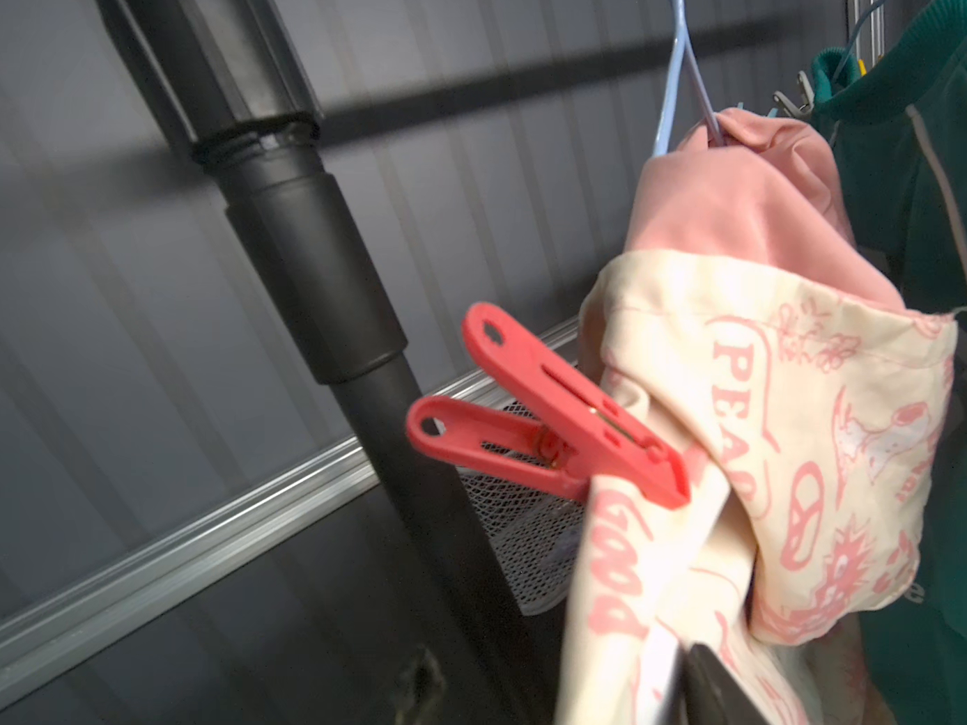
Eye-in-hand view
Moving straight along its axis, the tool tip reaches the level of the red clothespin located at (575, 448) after 0.017 meters.
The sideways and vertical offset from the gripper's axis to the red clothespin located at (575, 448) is 0.004 meters right and 0.038 meters up.
